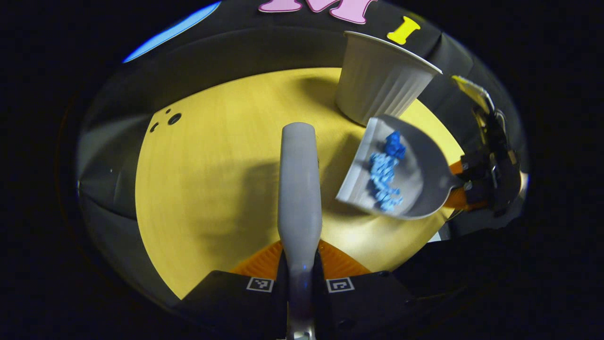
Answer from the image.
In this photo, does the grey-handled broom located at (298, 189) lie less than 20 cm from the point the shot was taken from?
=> yes
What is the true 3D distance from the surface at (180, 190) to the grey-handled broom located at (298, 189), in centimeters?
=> 24.0 cm
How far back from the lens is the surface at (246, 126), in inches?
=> 10.8 in
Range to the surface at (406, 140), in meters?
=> 0.250 m
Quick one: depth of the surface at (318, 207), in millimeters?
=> 111 mm
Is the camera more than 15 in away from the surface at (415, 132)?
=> no
